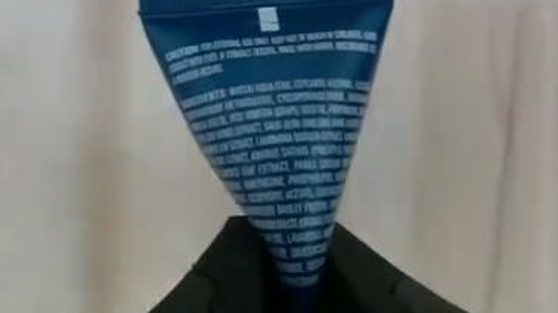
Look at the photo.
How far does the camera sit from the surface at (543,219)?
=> 14.9 centimeters
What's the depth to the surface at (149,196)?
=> 13.5 centimeters
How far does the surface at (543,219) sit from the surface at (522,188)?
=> 1.1 centimeters
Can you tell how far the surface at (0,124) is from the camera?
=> 12.8 centimeters
